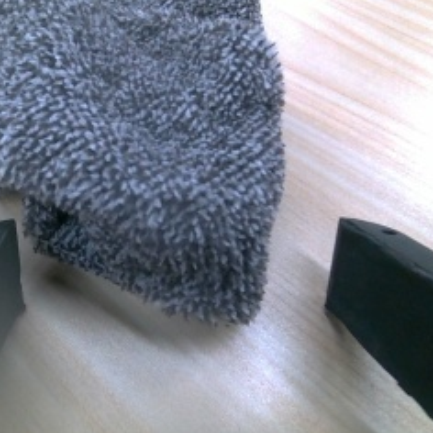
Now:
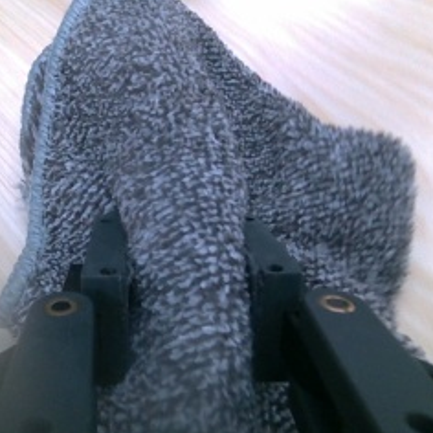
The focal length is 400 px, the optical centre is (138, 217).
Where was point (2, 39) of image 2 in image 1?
out of view
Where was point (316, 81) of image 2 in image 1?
out of view
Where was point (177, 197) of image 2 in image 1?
out of view
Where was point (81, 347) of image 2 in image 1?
on the gripper
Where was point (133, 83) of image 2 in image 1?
out of view
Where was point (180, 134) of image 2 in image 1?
out of view
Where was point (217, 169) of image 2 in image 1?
out of view
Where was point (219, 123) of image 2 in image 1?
out of view
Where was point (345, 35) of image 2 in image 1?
out of view
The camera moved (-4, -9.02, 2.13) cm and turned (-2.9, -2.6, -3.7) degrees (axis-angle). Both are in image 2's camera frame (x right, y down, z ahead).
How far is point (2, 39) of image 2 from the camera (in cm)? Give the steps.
Match in image 1: out of view, so can't triangulate
Depth ≈ 17.7 cm
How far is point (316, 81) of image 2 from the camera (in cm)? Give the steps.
Match in image 1: out of view, so can't triangulate
Depth ≈ 16.1 cm
